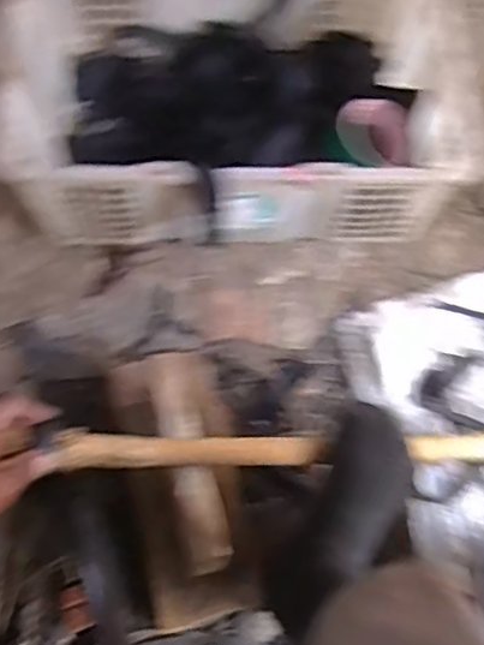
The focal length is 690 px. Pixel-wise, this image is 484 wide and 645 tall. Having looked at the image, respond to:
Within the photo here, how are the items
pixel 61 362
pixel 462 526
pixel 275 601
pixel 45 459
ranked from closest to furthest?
pixel 45 459 < pixel 275 601 < pixel 462 526 < pixel 61 362

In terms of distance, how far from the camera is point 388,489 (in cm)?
60.9

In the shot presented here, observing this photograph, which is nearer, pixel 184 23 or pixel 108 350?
pixel 108 350

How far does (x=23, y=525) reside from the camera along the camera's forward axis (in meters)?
0.668

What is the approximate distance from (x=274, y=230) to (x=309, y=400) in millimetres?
191

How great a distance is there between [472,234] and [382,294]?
14.6 centimetres

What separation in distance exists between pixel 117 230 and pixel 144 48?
28.1cm

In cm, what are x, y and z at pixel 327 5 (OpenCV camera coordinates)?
(10.9, -40.4, 90.4)

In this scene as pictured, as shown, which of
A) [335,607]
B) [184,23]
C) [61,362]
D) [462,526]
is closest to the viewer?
[335,607]

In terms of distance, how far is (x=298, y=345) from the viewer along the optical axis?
775mm

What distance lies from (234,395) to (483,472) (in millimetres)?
273

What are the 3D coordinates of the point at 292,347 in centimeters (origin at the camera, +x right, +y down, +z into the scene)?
(5.7, 2.9, 77.4)

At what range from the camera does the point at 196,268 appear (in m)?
0.797

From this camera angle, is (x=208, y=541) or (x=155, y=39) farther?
(x=155, y=39)

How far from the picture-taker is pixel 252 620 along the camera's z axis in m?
0.661

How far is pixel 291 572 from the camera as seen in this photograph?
613 mm

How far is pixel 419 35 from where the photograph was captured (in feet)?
2.678

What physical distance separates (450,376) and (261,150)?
0.325 meters

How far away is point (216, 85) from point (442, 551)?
1.851 ft

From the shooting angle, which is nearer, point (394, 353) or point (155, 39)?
point (394, 353)

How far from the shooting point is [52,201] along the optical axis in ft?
2.293

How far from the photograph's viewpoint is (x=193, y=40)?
2.954 ft

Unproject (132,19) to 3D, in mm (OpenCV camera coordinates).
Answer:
(-134, -370, 872)
